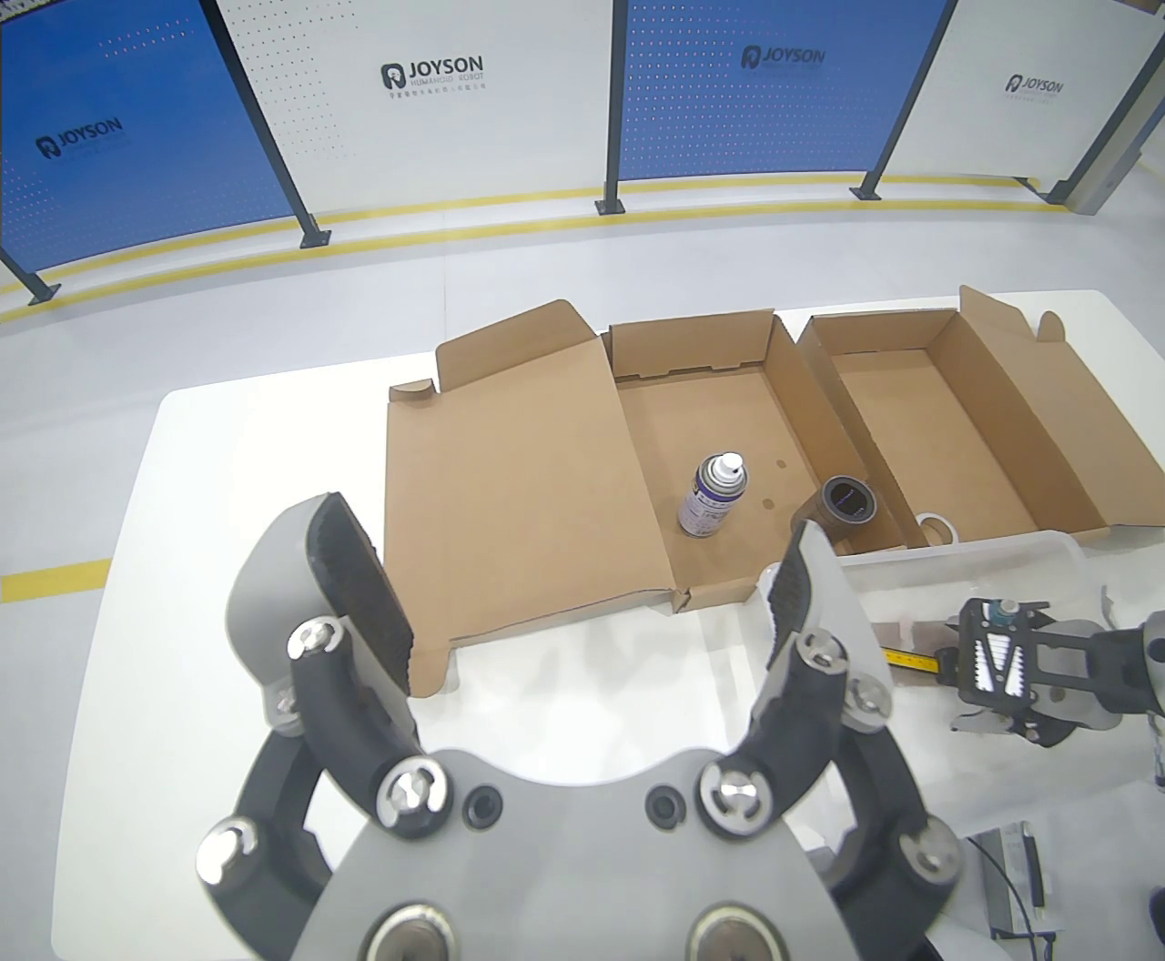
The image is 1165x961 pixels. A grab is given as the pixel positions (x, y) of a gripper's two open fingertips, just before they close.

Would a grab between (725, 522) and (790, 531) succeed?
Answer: No

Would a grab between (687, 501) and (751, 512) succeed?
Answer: No

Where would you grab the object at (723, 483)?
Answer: [[704, 449], [734, 521]]

